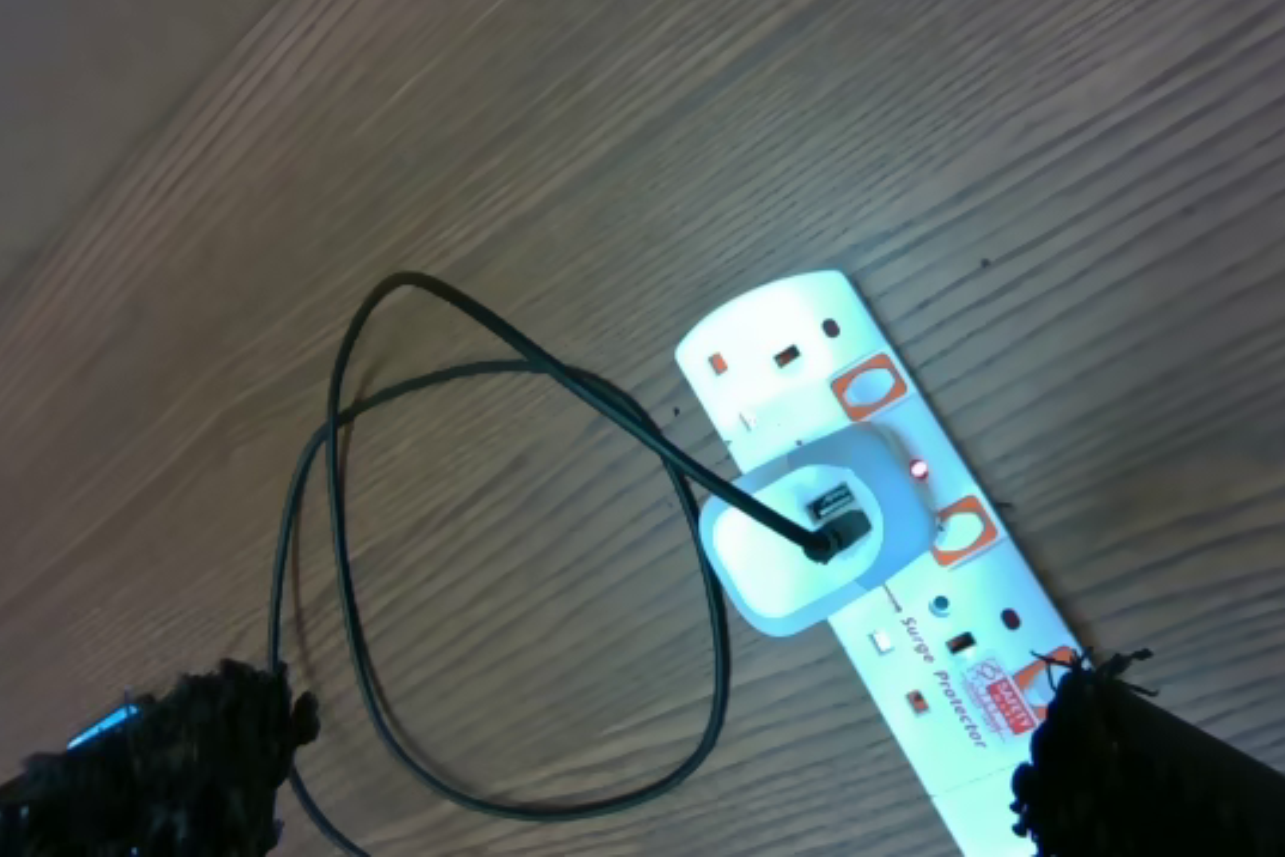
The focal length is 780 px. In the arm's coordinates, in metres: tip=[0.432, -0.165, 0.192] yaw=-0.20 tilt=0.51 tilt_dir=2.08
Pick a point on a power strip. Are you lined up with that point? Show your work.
Power strip: at (778, 355)
Where the gripper would land: (824, 538)
Gap right in the picture ≈ -0.026 m
Gap up in the picture ≈ 0.050 m
Picture right, in the arm's axes = (cos(yaw), sin(yaw)) = (cos(-0.20), sin(-0.20)) = (0.980, -0.199)
Picture up, in the arm's axes = (-sin(yaw), cos(yaw)) = (0.199, 0.980)
Move = gap right × picture right + gap up × picture up = -0.026 × (0.980, -0.199) + 0.050 × (0.199, 0.980) = (-0.016, 0.054) m
New position = tip + move = (0.432, -0.165) + (-0.016, 0.054) = (0.416, -0.111) m
Length of the move = √((-0.016)² + 0.054²) = 0.056 m
Lined up (within 0.02 m)? 0.056 ≥ 0.02, so no
